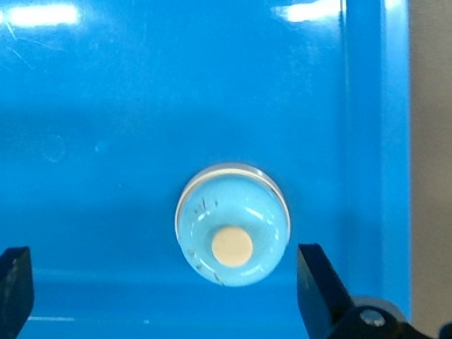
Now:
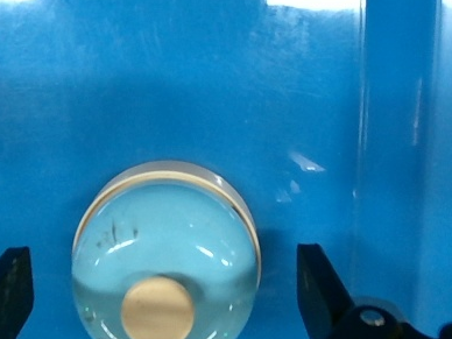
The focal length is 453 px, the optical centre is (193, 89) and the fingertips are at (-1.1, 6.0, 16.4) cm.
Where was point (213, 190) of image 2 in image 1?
[258, 179]
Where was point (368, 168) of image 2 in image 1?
[353, 162]
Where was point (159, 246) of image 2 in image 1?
[230, 211]
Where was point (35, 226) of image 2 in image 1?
[149, 206]
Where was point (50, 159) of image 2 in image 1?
[156, 164]
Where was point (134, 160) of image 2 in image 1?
[208, 163]
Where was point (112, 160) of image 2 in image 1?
[194, 163]
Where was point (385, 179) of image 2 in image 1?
[361, 169]
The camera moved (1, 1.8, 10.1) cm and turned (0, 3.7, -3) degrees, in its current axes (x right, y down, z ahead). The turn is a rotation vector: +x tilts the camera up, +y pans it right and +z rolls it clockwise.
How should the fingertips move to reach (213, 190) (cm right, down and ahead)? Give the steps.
In image 1: (258, 179)
Lens distortion: small, but the parallax is too slight for a reliable depth
Depth by eye ≈ 14.6 cm
Right of the camera = (x - centre x) × depth / focal length = (213 - 193) × 14.6 / 453 = 0.6 cm
Down from the camera = (y - centre y) × depth / focal length = (190 - 89) × 14.6 / 453 = 3.3 cm
Offset = (right, down, depth) - fingertips = (0.6, 3.3, 14.6) - (-1.1, 6.0, 16.4) = (1.7, -2.7, -1.8) cm
Would closing now pinch that exact spot? no
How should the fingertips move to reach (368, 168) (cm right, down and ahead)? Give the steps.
In image 1: (353, 162)
Lens distortion: small
With the camera's turn undone = (353, 162) rotated by (0, -3.7, 3) degrees = (317, 168)
Disparity in x = 317 - 368 = -51 px
Pixels from centre = 317 - 193 = 124 px
Depth = (focal length × move right - pixels from centre × move ahead) / disparity = (453 × 1 - 124 × 10.1) / (-51) = (453 - 1252.4) / (-51) = -799.4 / (-51) = 15.7 cm
Right of the camera = (x - centre x) × depth / focal length = (368 - 193) × 15.7 / 453 = 6.1 cm
Down from the camera = (y - centre y) × depth / focal length = (168 - 89) × 15.7 / 453 = 2.7 cm
Offset = (right, down, depth) - fingertips = (6.1, 2.7, 15.7) - (-1.1, 6.0, 16.4) = (7.2, -3.3, -0.7) cm
Would closing now pinch that exact spot? no
